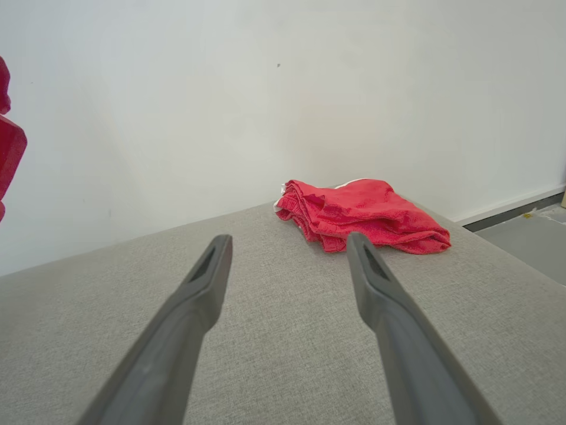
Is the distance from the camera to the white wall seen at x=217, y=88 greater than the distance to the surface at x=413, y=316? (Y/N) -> Y
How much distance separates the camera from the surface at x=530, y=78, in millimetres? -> 712 millimetres
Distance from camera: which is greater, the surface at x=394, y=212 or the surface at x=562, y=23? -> the surface at x=562, y=23
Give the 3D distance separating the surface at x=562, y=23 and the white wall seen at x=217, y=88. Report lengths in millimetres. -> 854 millimetres
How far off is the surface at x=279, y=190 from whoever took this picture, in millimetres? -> 647 millimetres
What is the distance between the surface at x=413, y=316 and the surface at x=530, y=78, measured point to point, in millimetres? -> 953 millimetres
